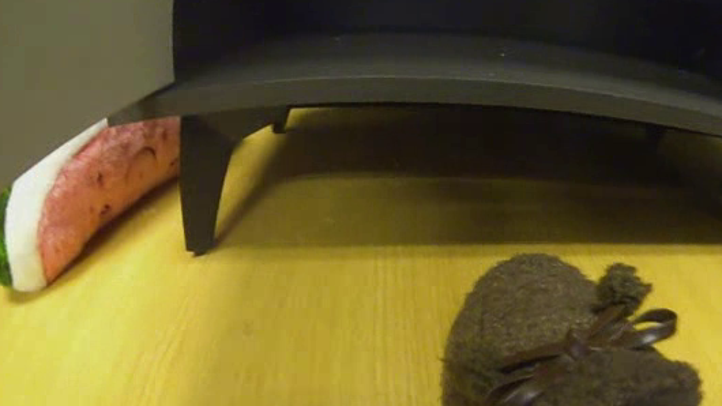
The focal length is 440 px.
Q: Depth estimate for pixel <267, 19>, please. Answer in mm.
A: Estimated at 423mm.
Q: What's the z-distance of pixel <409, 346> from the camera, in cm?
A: 20.7cm or so.
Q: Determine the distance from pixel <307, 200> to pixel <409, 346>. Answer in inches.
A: It's about 6.7in.
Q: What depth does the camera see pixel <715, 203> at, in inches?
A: Somewhere near 12.7in.
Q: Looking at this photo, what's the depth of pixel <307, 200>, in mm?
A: Maybe 341mm.
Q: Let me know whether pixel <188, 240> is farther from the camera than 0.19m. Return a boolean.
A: true
